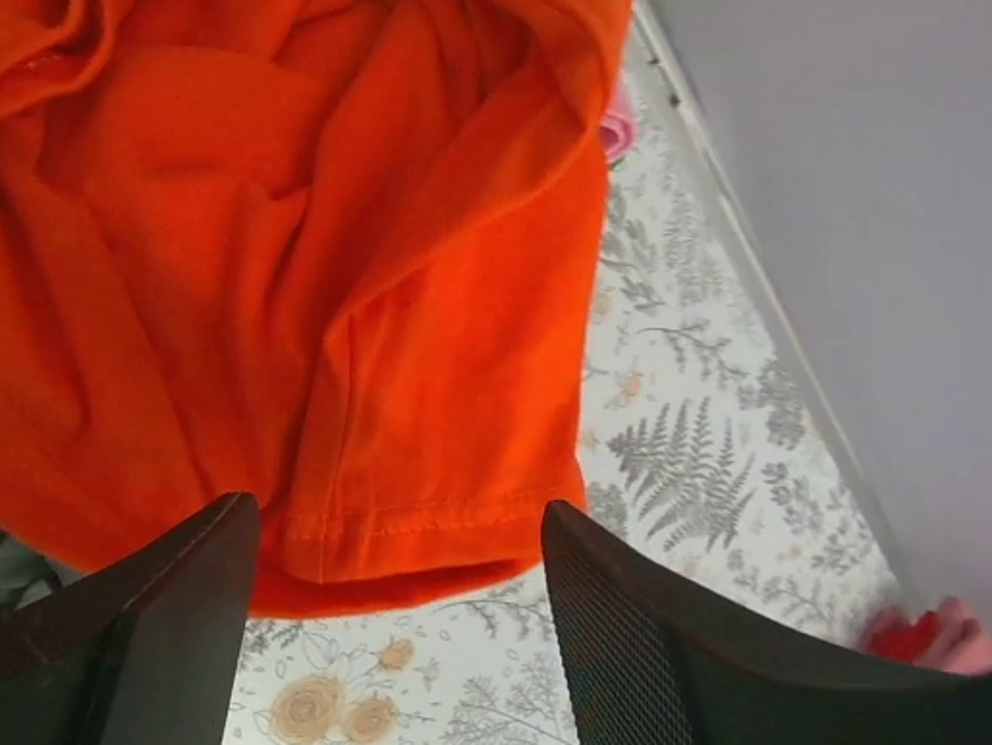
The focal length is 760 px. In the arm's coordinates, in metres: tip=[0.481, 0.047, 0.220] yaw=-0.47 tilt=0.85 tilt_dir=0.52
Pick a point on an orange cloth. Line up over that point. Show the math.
Orange cloth: at (186, 228)
Spot straight below the gripper: (319, 477)
Gap right in the image ≈ -0.026 m
Gap up in the image ≈ 0.055 m
Image right, in the arm's axes = (cos(yaw), sin(yaw)) = (cos(-0.47), sin(-0.47)) = (0.892, -0.453)
Image up, in the arm's axes = (-sin(yaw), cos(yaw)) = (0.453, 0.892)
Move = gap right × image right + gap up × image up = -0.026 × (0.892, -0.453) + 0.055 × (0.453, 0.892) = (0.002, 0.061) m
Goal = tip + move = (0.481, 0.047) + (0.002, 0.061) = (0.483, 0.108) m
Length of the move = √(0.002² + 0.061²) = 0.061 m
Lined up already (within 0.02 m)? 0.061 ≥ 0.02, so no
